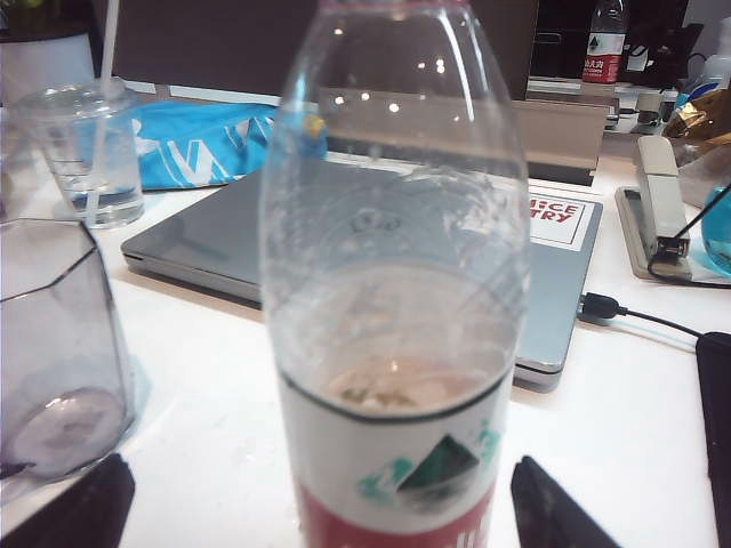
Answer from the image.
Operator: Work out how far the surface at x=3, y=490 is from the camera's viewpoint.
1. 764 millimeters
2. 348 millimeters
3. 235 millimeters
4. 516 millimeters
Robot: 3.
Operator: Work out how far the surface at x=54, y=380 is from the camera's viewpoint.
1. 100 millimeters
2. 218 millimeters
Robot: 2.
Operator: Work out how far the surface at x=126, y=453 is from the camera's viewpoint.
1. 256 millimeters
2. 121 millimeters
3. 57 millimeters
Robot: 1.
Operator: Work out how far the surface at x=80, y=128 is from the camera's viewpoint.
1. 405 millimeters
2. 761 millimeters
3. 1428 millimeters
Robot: 1.
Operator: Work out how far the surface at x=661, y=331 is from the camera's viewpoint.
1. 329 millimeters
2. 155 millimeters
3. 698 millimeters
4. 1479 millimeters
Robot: 1.
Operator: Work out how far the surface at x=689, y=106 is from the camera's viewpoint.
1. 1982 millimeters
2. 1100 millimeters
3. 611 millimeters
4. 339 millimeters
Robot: 3.
